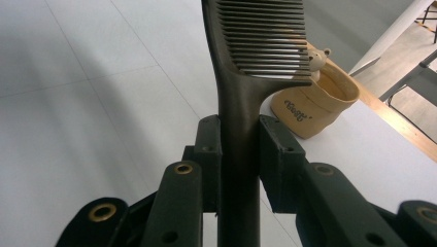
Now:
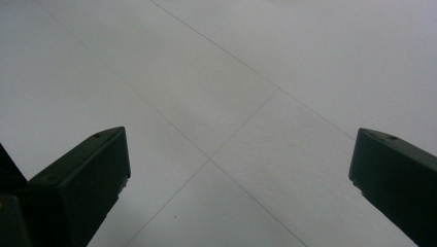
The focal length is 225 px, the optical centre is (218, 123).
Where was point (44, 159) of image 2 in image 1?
out of view
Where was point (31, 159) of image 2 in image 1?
out of view
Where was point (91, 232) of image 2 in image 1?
on the gripper
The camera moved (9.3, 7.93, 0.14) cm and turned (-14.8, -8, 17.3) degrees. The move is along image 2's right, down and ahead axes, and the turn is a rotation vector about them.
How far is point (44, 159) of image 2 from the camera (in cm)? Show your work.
Same point in image 1: out of view, so can't triangulate
Depth by eye: about 18.1 cm
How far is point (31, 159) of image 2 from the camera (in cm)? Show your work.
Same point in image 1: out of view, so can't triangulate
Depth by eye: about 18.1 cm
